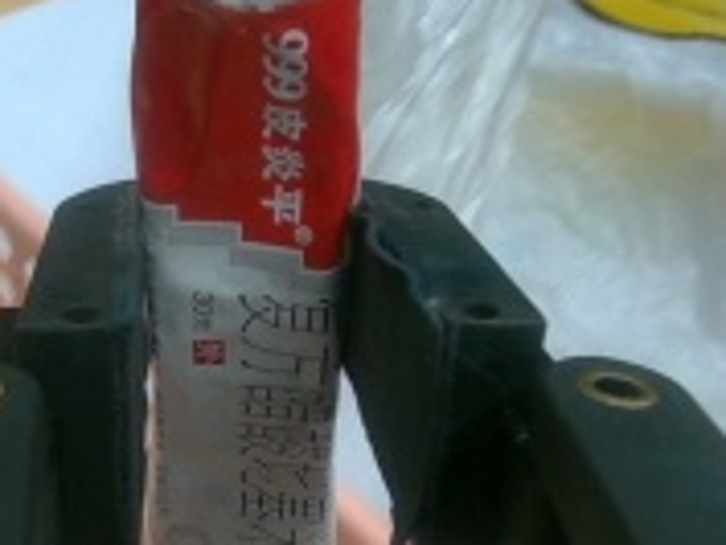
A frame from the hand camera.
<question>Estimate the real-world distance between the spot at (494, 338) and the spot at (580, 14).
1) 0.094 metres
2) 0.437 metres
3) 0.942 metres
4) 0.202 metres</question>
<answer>2) 0.437 metres</answer>
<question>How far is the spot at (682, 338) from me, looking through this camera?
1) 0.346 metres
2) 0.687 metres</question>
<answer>1) 0.346 metres</answer>
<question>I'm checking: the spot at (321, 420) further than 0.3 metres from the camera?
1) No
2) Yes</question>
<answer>1) No</answer>
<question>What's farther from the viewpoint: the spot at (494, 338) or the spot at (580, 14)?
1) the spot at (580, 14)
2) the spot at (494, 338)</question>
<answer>1) the spot at (580, 14)</answer>
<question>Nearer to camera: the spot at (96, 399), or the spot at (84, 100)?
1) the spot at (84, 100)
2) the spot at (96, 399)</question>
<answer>2) the spot at (96, 399)</answer>
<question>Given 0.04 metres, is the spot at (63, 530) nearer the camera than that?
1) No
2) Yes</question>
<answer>1) No</answer>
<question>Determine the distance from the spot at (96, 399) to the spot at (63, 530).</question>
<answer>0.014 metres</answer>
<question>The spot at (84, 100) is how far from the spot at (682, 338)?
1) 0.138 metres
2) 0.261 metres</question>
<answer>2) 0.261 metres</answer>
